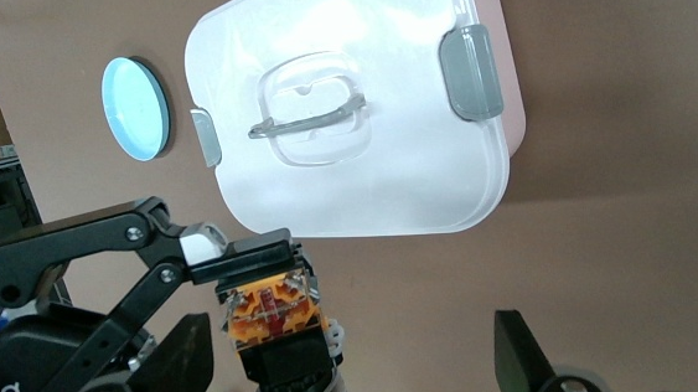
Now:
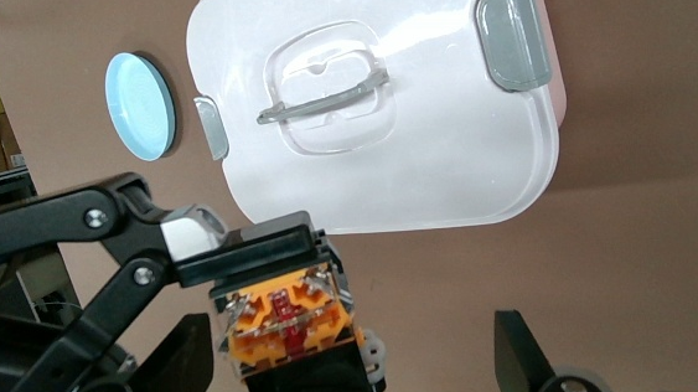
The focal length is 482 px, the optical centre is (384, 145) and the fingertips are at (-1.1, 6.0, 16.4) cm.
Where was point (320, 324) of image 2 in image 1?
[295, 313]
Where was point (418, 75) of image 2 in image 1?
[391, 101]
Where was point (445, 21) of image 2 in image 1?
[414, 58]
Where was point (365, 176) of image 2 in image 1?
[344, 187]
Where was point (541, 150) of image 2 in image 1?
[493, 171]
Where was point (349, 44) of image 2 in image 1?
[332, 70]
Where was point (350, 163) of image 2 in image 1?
[331, 174]
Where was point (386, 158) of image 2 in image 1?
[362, 171]
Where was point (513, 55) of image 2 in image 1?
[470, 90]
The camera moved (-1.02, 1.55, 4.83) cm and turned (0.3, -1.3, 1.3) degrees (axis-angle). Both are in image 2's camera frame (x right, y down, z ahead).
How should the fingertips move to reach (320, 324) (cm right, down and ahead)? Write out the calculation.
Match in image 1: (295, 313)
Lens distortion: small
With the camera's turn undone = (295, 313) rotated by (-0.3, 1.3, -1.3) degrees = (310, 317)
Parallax in x = 310 - 320 = -10 px
Pixels from centre = 310 - 384 = -74 px
Depth = (focal length × move right - pixels from centre × move ahead) / parallax = (482 × (-1.02) - (-74) × 4.83) / (-10) = (-491.64 - (-357.42)) / (-10) = -134.22 / (-10) = 13.4 cm
Right of the camera = (x - centre x) × depth / focal length = (320 - 384) × 13.4 / 482 = -1.8 cm
Down from the camera = (y - centre y) × depth / focal length = (324 - 145) × 13.4 / 482 = 5.0 cm
From the fingertips = (right, down, depth) - fingertips = (-1.8, 5.0, 13.4) - (-1.1, 6.0, 16.4) = (-0.7, -1.0, -3.0) cm
If I closed now, would that point be between the fingertips? maybe
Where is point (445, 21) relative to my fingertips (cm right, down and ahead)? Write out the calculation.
Match in image 1: (414, 58)
Lens distortion: small
With the camera's turn undone = (414, 58) rotated by (-0.3, 1.3, -1.3) degrees = (423, 60)
Parallax in y = 60 - 21 = 39 px
Pixels from centre = 60 - 145 = -85 px
Depth = (focal length × move down - pixels from centre × move ahead) / parallax = (482 × 1.55 - (-85) × 4.83) / 39 = (747.1 - (-410.55)) / 39 = 1157.65 / 39 = 29.7 cm
Right of the camera = (x - centre x) × depth / focal length = (445 - 384) × 29.7 / 482 = 3.8 cm
Down from the camera = (y - centre y) × depth / focal length = (21 - 145) × 29.7 / 482 = -7.6 cm
From the fingertips = (right, down, depth) - fingertips = (3.8, -7.6, 29.7) - (-1.1, 6.0, 16.4) = (4.9, -13.6, 13.3) cm
If I closed now, would that point be between the fingertips? no
